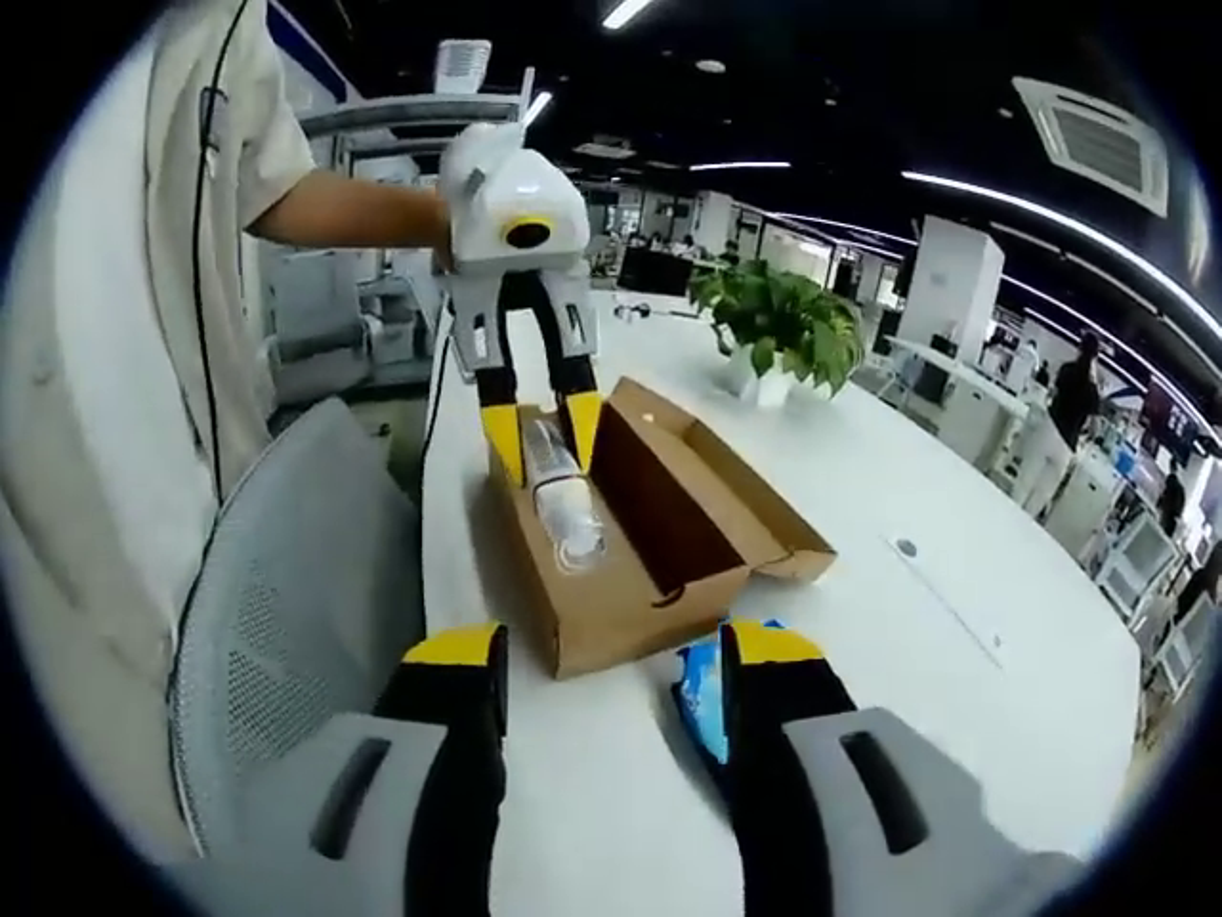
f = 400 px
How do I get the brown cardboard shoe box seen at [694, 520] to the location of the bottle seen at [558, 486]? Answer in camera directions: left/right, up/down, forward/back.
left: 99 mm, up: 45 mm, back: 154 mm

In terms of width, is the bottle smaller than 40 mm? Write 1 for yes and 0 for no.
1

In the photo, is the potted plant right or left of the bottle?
right

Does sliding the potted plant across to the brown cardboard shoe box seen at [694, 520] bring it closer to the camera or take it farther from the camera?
closer

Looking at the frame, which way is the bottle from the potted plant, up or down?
down

